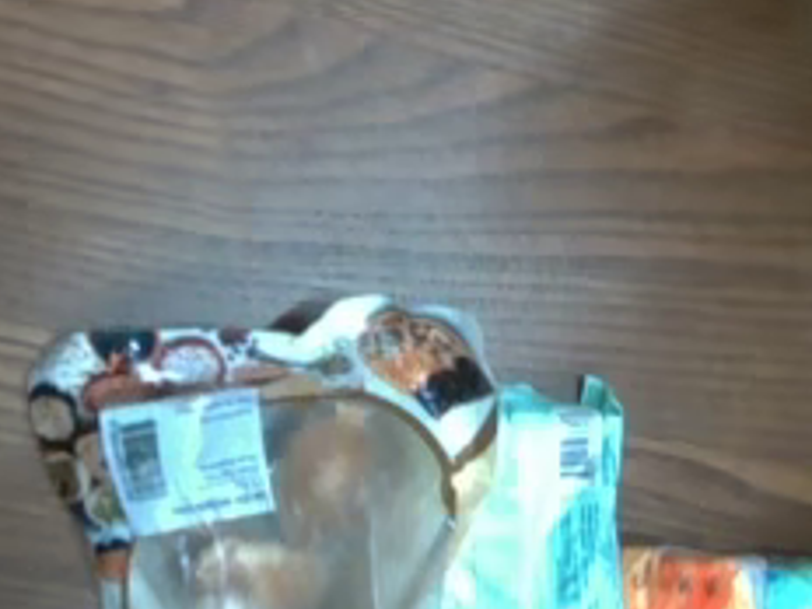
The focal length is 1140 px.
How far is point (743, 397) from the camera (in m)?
0.43
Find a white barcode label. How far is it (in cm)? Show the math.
Location: (190, 467)
Edges: (110, 474), (263, 452)
Span in pixels = √((263 − 110)² + (474 − 452)²) = 155 px
True span ≈ 4.8 cm
Depth = focal length × true span ÷ span in pixels = 1140 × 4.8 ÷ 155 = 35.3 cm
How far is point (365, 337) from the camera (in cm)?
34.7
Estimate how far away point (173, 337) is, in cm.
35.1
